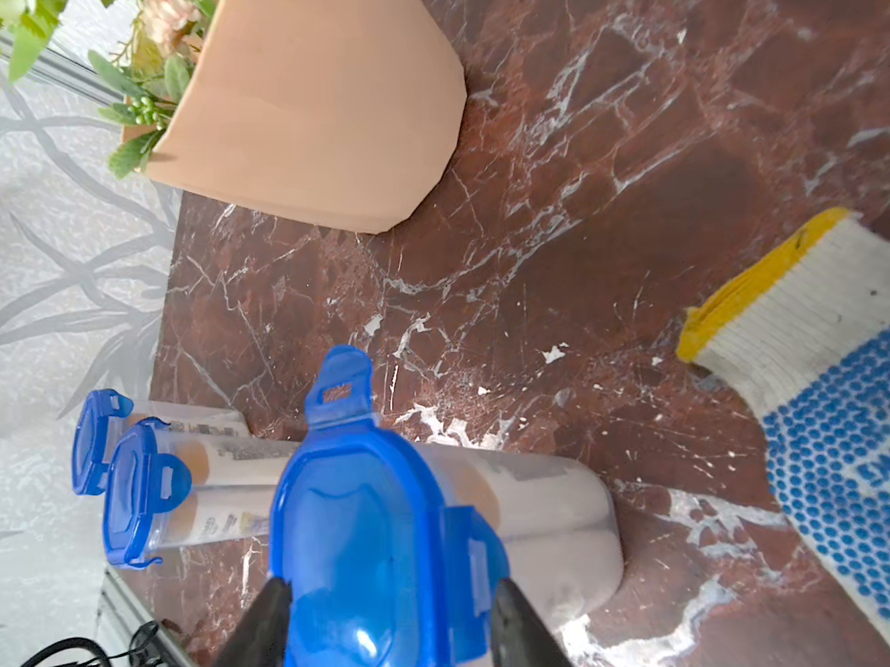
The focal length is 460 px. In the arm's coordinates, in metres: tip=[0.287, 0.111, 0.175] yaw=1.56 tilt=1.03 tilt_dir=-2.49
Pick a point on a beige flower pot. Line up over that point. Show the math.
Beige flower pot: pixel (316, 119)
Spot straight below the gripper: (476, 574)
Gap right in the picture: about -0.106 m
Gap up in the picture: about 0.203 m
Picture right, in the arm's axes = (cos(yaw), sin(yaw)) = (cos(1.56), sin(1.56)) = (0.011, 1.000)
Picture up, in the arm's axes = (-sin(yaw), cos(yaw)) = (-1.000, 0.011)
Move = gap right * picture right + gap up * picture up = -0.106 * (0.011, 1.000) + 0.203 * (-1.000, 0.011) = (-0.204, -0.104) m
Goal = tip + move = (0.287, 0.111) + (-0.204, -0.104) = (0.083, 0.007) m
Distance to move = sqrt((-0.204)^2 + (-0.104)^2) = 0.229 m
Lined up already (within 0.02 m)? 0.229 >= 0.02, so no
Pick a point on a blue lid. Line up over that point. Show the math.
Blue lid: pixel (105, 402)
Spot straight below the gripper: (476, 574)
Gap right in the picture: about -0.382 m
Gap up in the picture: about 0.079 m
Picture right, in the arm's axes = (cos(yaw), sin(yaw)) = (cos(1.56), sin(1.56)) = (0.011, 1.000)
Picture up, in the arm's axes = (-sin(yaw), cos(yaw)) = (-1.000, 0.011)
Move = gap right * picture right + gap up * picture up = -0.382 * (0.011, 1.000) + 0.079 * (-1.000, 0.011) = (-0.083, -0.381) m
Goal = tip + move = (0.287, 0.111) + (-0.083, -0.381) = (0.204, -0.270) m
Distance to move = sqrt((-0.083)^2 + (-0.381)^2) = 0.390 m
Lined up already (within 0.02 m)? 0.390 >= 0.02, so no
